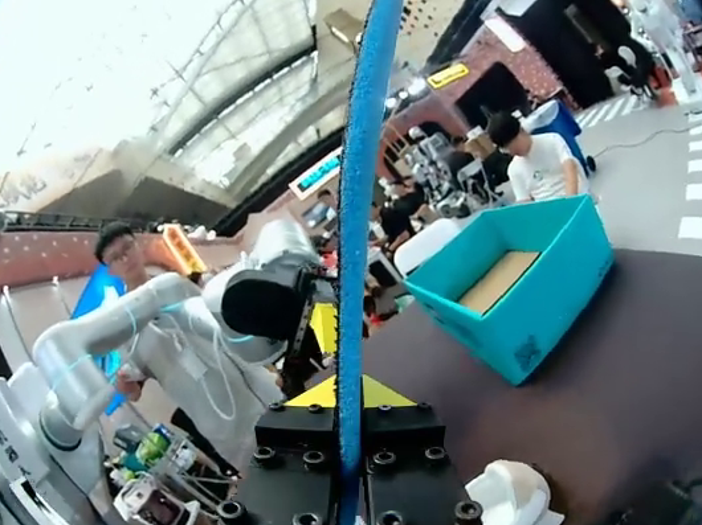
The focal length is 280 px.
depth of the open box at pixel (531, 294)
Around 31.3 cm

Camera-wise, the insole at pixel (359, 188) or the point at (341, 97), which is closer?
The insole at pixel (359, 188)

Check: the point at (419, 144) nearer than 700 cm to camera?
Yes

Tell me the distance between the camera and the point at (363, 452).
Around 7.1 cm

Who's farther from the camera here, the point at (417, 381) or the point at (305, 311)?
The point at (417, 381)

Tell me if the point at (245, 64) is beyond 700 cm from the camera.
No

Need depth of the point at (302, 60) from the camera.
Around 541.5 cm

